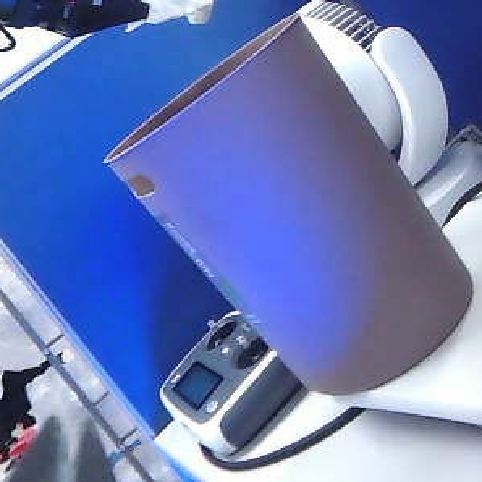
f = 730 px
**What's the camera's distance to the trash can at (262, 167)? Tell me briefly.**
The distance from the camera to the trash can at (262, 167) is 0.515 m.

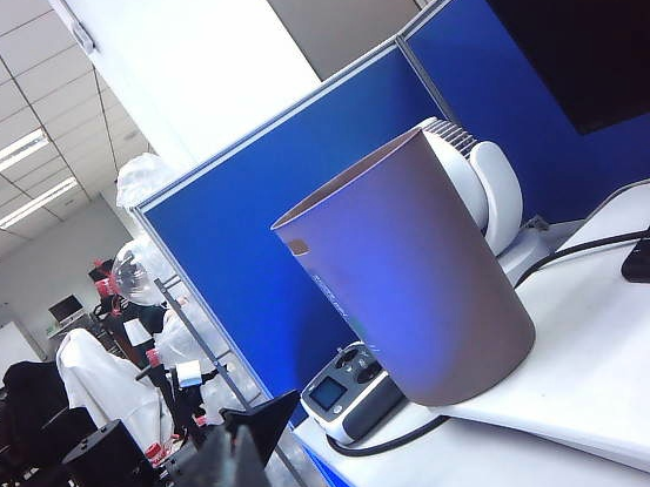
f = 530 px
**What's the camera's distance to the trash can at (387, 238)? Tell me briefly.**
The distance from the camera to the trash can at (387, 238) is 0.513 m.

